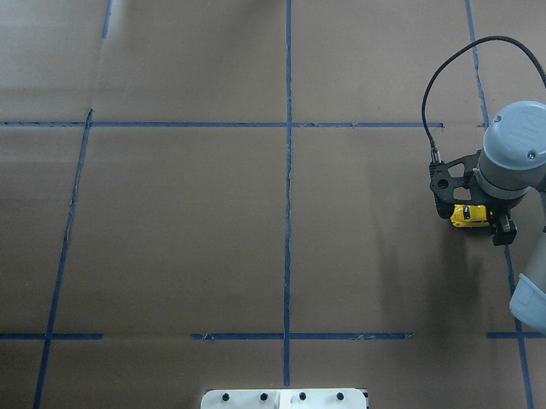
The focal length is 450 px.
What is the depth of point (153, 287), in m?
0.79
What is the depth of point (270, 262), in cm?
80.0
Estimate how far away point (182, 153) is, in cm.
87.1
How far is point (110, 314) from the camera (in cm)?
76.5
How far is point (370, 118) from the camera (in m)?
0.90
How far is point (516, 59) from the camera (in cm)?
95.3
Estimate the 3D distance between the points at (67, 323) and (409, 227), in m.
0.62
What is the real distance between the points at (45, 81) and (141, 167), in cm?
29.4
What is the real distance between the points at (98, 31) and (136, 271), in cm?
54.1
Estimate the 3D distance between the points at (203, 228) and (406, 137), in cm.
43.3
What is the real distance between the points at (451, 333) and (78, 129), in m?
0.80
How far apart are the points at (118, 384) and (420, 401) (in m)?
0.49
